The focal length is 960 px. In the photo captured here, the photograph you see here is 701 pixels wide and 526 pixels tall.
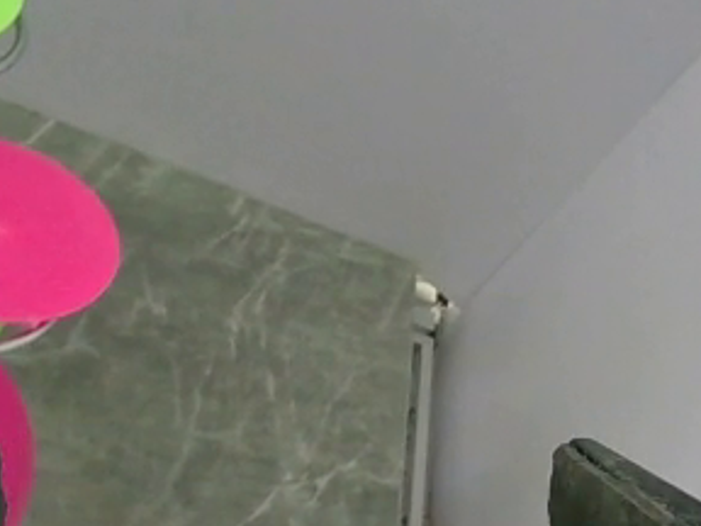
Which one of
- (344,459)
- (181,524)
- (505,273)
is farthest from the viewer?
(505,273)

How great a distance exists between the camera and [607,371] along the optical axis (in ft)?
1.942

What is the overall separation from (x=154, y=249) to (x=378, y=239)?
0.197 meters

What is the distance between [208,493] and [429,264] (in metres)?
0.307

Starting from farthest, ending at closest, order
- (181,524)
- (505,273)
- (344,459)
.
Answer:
(505,273)
(344,459)
(181,524)

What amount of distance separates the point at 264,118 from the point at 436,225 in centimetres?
16.8

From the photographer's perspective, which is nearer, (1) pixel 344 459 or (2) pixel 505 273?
(1) pixel 344 459

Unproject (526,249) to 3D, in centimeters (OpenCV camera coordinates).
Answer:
(13.9, -0.9, 76.5)

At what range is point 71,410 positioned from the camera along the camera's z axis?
0.615m

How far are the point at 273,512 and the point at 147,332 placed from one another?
15.7 cm

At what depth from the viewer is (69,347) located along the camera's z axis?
643 mm

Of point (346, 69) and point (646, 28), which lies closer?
point (646, 28)

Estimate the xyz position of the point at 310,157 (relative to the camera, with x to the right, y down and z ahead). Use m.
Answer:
(-0.032, -0.082, 0.761)

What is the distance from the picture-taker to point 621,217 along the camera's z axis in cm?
65.0

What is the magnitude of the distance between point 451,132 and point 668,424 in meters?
0.291

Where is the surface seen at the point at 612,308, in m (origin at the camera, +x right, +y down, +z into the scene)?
(0.166, 0.029, 0.615)

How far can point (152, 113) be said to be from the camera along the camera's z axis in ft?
2.452

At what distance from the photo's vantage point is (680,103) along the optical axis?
63.8 centimetres

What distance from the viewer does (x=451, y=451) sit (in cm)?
74.3

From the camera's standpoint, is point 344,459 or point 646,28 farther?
point 344,459

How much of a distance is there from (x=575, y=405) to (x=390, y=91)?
260mm

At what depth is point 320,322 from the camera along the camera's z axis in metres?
0.753

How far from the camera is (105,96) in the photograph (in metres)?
0.740
